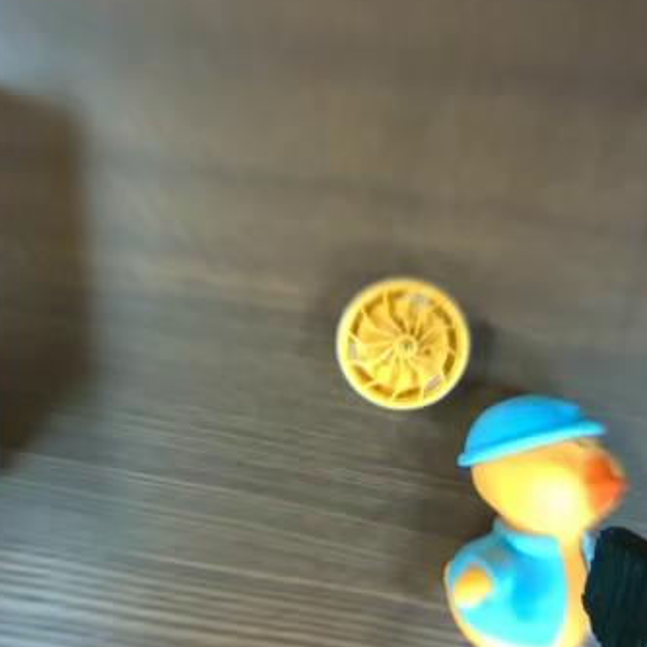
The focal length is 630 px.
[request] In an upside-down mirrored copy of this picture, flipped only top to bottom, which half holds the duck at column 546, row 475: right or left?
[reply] right
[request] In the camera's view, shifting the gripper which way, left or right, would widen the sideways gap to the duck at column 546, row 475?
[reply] left
